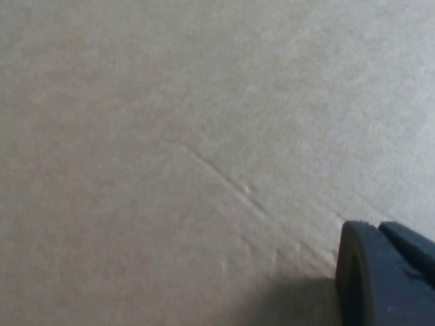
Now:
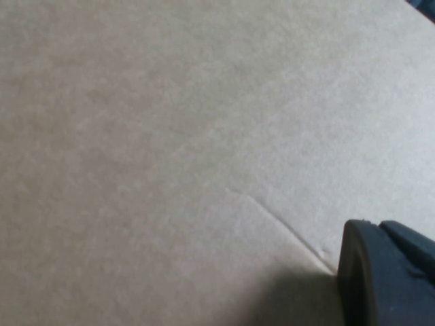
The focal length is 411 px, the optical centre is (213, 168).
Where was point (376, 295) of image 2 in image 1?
on the gripper
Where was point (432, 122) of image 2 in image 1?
out of view
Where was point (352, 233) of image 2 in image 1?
on the gripper
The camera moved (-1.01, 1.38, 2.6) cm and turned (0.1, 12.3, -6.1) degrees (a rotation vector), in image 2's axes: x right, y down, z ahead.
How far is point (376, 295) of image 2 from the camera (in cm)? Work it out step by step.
Same point in image 1: it moves with the camera, so can't triangulate
Depth by eye ≈ 7.7 cm
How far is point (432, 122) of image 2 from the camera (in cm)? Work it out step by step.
Same point in image 1: out of view, so can't triangulate
Depth by eye ≈ 15.8 cm
